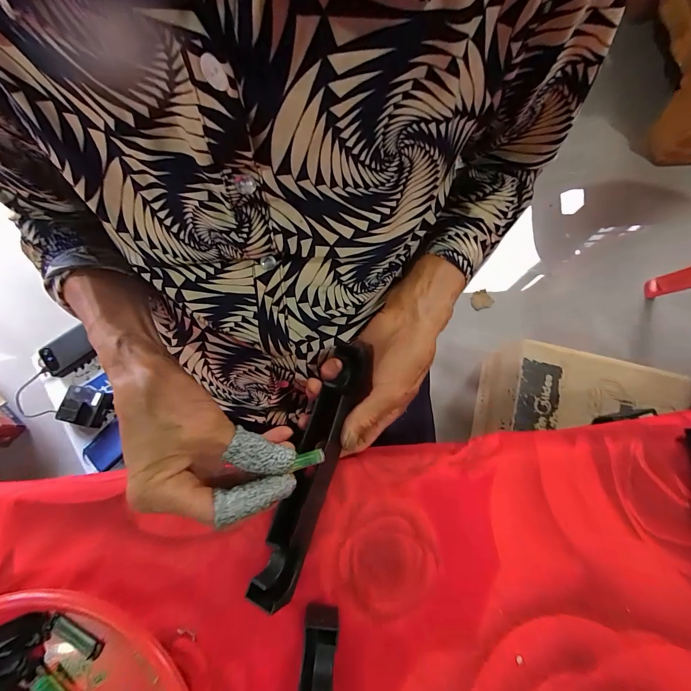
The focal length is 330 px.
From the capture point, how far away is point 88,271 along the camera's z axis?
263 mm

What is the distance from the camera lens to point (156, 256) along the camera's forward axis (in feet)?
0.772

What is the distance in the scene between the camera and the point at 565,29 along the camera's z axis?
17.0 centimetres

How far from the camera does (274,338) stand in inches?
10.57

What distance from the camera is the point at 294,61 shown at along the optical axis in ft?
0.448

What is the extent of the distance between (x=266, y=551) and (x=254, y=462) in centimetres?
10.3

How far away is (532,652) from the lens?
251 mm

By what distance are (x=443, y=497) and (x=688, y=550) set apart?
0.209m

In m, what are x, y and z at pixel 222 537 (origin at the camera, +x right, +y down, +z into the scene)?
(-0.100, 0.156, 0.265)

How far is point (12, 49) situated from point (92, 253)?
5.92 inches

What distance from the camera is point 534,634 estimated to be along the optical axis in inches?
10.00

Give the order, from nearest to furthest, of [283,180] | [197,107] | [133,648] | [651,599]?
1. [197,107]
2. [283,180]
3. [133,648]
4. [651,599]

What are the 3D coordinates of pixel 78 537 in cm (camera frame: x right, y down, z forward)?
(-21.7, 15.7, 26.6)

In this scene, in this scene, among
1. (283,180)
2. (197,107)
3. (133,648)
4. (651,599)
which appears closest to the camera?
(197,107)

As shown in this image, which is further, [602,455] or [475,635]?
[602,455]

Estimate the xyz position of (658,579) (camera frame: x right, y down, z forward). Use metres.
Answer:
(0.254, 0.190, 0.264)

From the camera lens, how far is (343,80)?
0.481ft

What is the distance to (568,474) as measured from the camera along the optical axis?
0.288 metres

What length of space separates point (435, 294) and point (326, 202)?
12.1cm

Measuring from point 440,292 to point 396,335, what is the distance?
5.5cm

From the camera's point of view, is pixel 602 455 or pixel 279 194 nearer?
pixel 279 194

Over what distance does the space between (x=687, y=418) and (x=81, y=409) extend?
99.3 centimetres

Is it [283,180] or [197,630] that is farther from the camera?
[197,630]
